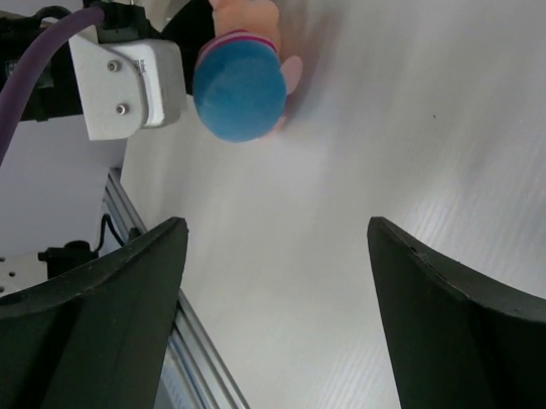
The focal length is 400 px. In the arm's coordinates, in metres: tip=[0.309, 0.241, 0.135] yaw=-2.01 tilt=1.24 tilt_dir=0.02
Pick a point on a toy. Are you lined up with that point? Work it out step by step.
Toy: pixel (239, 87)
Spot straight below the gripper: (446, 225)
Gap right in the picture ≈ -0.110 m
Gap up in the picture ≈ 0.096 m
Picture right, in the arm's axes = (cos(yaw), sin(yaw)) = (cos(-2.01), sin(-2.01)) = (-0.425, -0.905)
Picture up, in the arm's axes = (-sin(yaw), cos(yaw)) = (0.905, -0.425)
Move = gap right × picture right + gap up × picture up = -0.110 × (-0.425, -0.905) + 0.096 × (0.905, -0.425) = (0.134, 0.059) m
New position = tip + move = (0.309, 0.241) + (0.134, 0.059) = (0.443, 0.300) m
Length of the move = √(0.134² + 0.059²) = 0.146 m
Lined up (within 0.02 m)? 0.146 ≥ 0.02, so no
